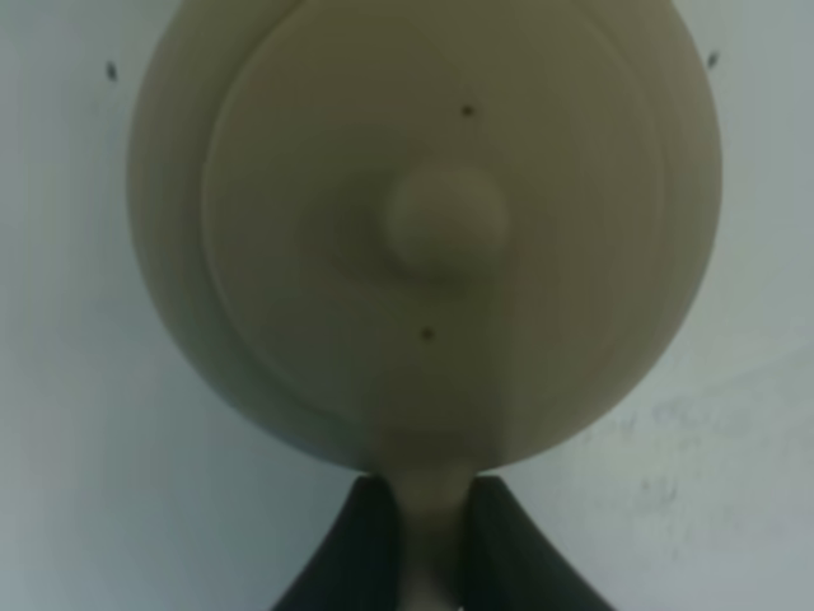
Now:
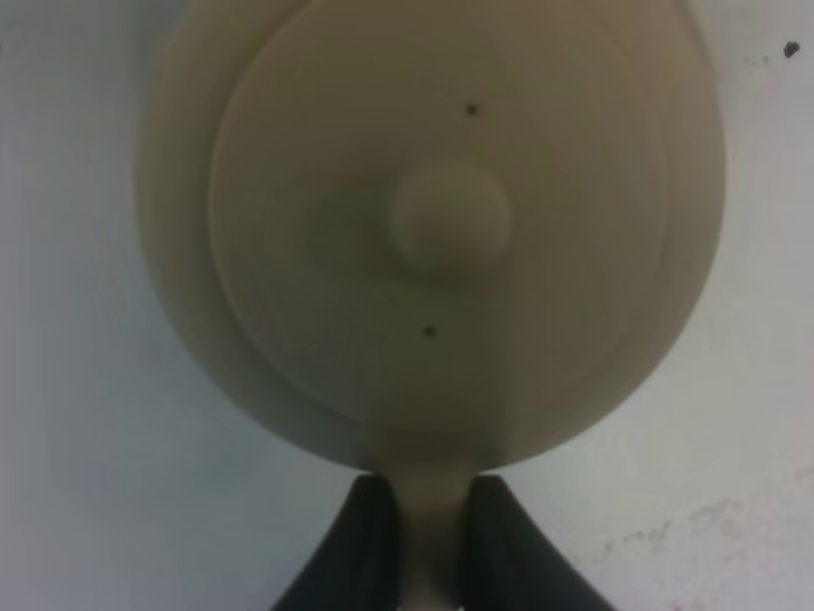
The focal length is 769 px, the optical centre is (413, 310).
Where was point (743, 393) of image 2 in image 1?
[678, 334]
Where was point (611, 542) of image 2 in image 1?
[580, 454]
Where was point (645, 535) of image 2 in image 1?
[607, 447]
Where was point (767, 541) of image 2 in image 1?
[703, 451]
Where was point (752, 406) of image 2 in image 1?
[685, 344]
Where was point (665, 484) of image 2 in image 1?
[621, 407]
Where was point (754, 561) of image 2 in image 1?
[694, 467]
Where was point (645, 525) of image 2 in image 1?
[606, 439]
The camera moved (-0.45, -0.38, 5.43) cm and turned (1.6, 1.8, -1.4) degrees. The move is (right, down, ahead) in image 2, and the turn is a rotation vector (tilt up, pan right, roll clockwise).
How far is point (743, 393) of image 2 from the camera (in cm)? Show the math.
Match in image 1: (678, 334)
Lens distortion: small
Without the rotation = (678, 334) rotated by (-1.6, -1.8, 1.4) degrees = (651, 361)
Disparity in x = 651 - 743 = -92 px
Pixels from centre = 651 - 413 = 238 px
Depth = (focal length × move right - pixels from centre × move ahead) / disparity = (769 × (-0.45) - 238 × 5.43) / (-92) = (-346.05 - 1292.34) / (-92) = -1638.39 / (-92) = 17.8 cm
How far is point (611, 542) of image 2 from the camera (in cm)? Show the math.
Match in image 1: (580, 454)
Lens distortion: small
Without the rotation = (580, 454) rotated by (-1.6, -1.8, 1.4) degrees = (552, 479)
Disparity in y = 479 - 542 = -63 px
Pixels from centre = 479 - 310 = 169 px
Depth = (focal length × move down - pixels from centre × move ahead) / disparity = (769 × (-0.38) - 169 × 5.43) / (-63) = (-292.22 - 917.67) / (-63) = -1209.89 / (-63) = 19.2 cm
